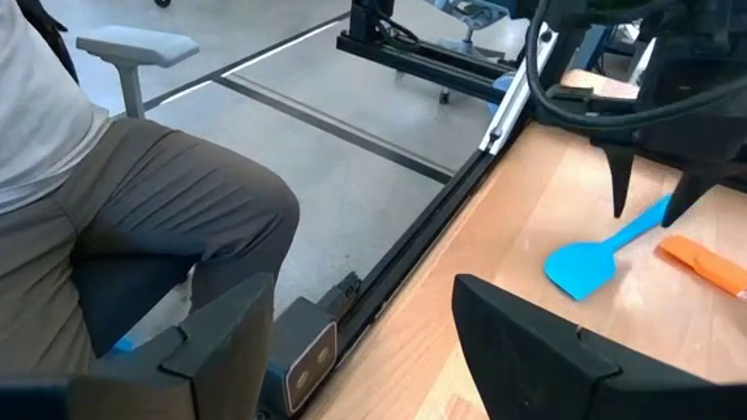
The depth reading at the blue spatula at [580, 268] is 33.0 cm.
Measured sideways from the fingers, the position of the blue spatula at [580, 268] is 18.7 cm to the right.
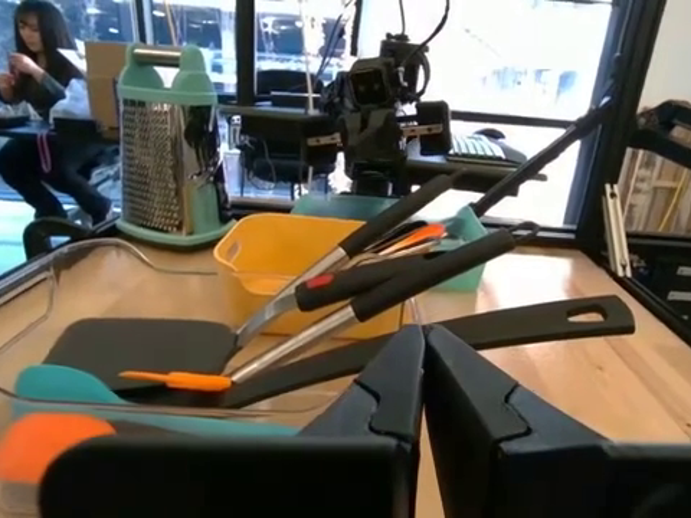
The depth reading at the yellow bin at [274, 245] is 53.1 cm.
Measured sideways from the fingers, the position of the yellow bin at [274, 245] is 12.7 cm to the left.
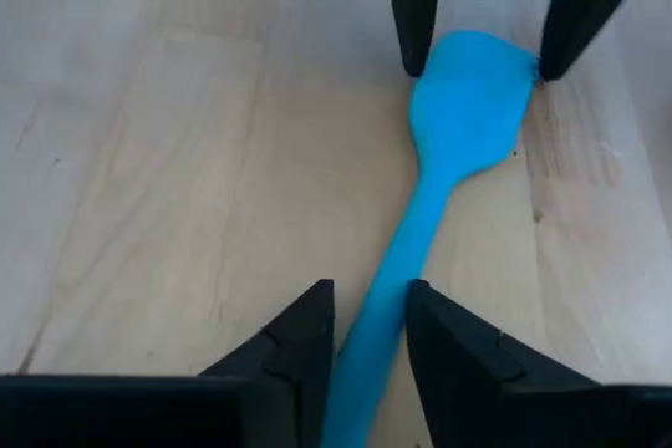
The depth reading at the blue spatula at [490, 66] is 13.7 cm.
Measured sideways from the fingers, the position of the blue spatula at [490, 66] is 4.5 cm to the right.
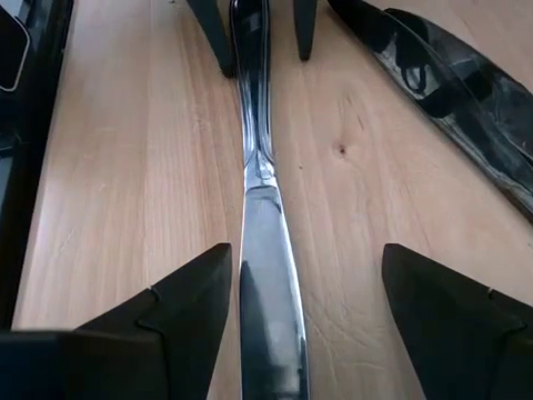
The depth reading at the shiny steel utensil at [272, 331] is 10.0 cm.
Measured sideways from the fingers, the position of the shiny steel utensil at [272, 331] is 1.2 cm to the left.
